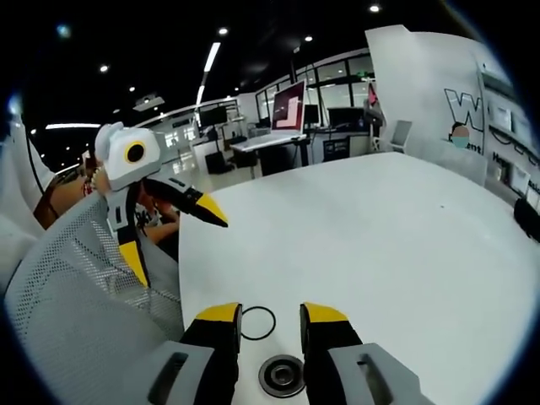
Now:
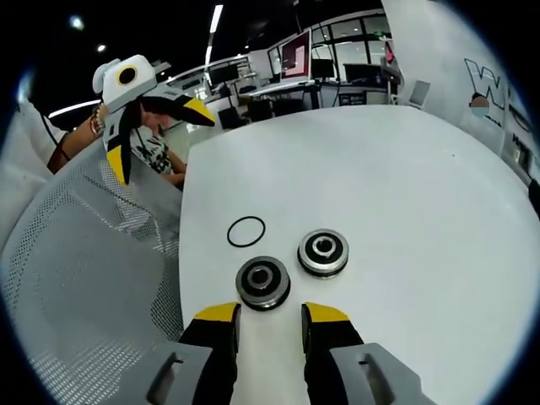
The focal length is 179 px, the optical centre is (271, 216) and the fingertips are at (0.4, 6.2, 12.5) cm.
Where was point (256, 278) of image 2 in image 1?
[279, 376]
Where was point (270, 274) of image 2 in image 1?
[290, 371]
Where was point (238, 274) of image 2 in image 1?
[260, 372]
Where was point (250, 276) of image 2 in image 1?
[273, 374]
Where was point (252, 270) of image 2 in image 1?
[274, 369]
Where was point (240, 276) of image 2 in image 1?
[263, 373]
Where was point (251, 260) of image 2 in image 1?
[269, 359]
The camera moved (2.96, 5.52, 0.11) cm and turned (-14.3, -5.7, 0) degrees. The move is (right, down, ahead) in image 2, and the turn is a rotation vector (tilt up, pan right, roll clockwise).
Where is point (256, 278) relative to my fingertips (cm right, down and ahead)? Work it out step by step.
Match in image 1: (279, 376)
Lens distortion: noticeable, but triangulation still works here
With the camera's turn undone = (279, 376) rotated by (14.3, 5.7, 0) degrees = (294, 310)
Disparity in x = 294 - 256 = 38 px
Pixels from centre = 294 - 271 = 23 px
Depth = (focal length × move right - pixels from centre × move ahead) / disparity = (179 × 2.96 - 23 × 0.11) / 38 = (529.84 - 2.53) / 38 = 527.31 / 38 = 13.9 cm
Right of the camera ≈ -1.2 cm
Down from the camera ≈ 5.0 cm
Offset = (right, down, depth) - fingertips = (-1.2, 5.0, 13.9) - (0.4, 6.2, 12.5) = (-1.6, -1.2, 1.4) cm
Is that point where the fingertips would close? maybe
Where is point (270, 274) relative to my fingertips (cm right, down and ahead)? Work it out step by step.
Match in image 1: (290, 371)
Lens distortion: too large to triangulate
Depth by eye ≈ 13.1 cm
Right of the camera ≈ -0.1 cm
Down from the camera ≈ 4.4 cm
Offset = (right, down, depth) - fingertips = (-0.1, 4.4, 13.1) - (0.4, 6.2, 12.5) = (-0.5, -1.8, 0.6) cm
Is that point where the fingertips would close? maybe
